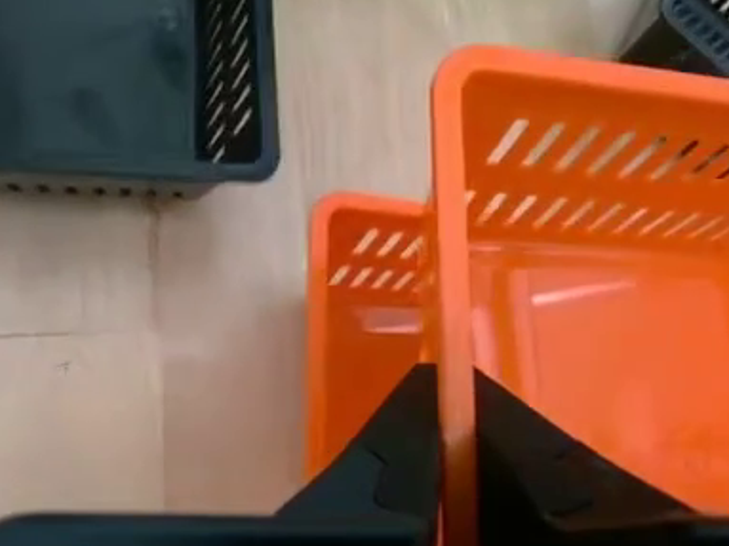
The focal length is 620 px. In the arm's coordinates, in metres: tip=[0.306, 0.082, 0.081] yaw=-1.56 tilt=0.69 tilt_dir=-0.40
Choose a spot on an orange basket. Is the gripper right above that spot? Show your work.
Orange basket: at (705, 267)
Spot straight below the gripper: (323, 413)
Error right in the image ≈ 0.094 m
Error up in the image ≈ 0.038 m
Image right, in the arm's axes = (cos(yaw), sin(yaw)) = (cos(-1.56), sin(-1.56)) = (0.011, -1.000)
Image up, in the arm's axes = (-sin(yaw), cos(yaw)) = (1.000, 0.011)
Move = error right × image right + error up × image up = 0.094 × (0.011, -1.000) + 0.038 × (1.000, 0.011) = (0.039, -0.094) m
New position = tip + move = (0.306, 0.082) + (0.039, -0.094) = (0.345, -0.012) m
Distance to move = √(0.039² + (-0.094)²) = 0.102 m
Lined up (within 0.02 m)? 0.102 ≥ 0.02, so no
